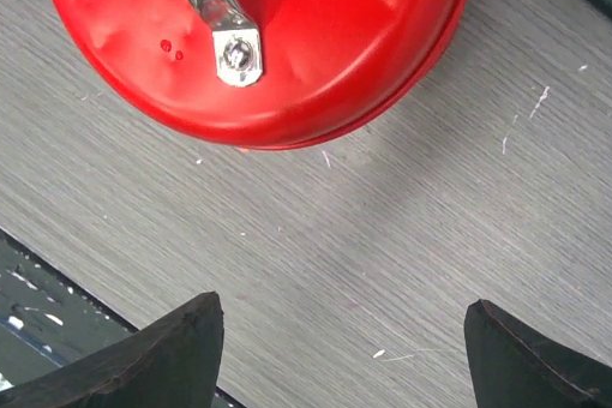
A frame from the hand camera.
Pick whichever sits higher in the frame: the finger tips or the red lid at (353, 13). the red lid at (353, 13)
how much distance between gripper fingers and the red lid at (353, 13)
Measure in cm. 7.8
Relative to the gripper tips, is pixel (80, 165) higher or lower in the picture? higher
